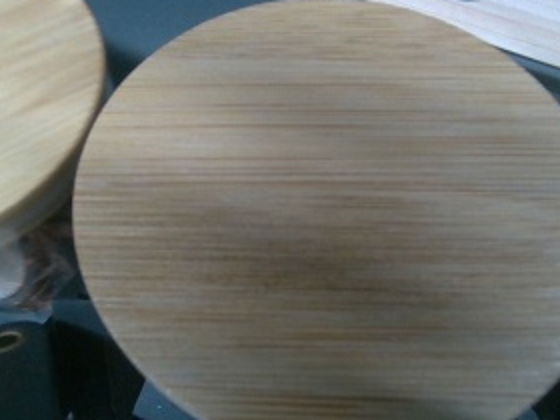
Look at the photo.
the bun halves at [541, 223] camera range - Can't see any bun halves
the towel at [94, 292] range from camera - Not visible
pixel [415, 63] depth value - 2.5 in
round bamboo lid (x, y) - [341, 219]
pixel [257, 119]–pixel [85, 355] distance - 2.1 in
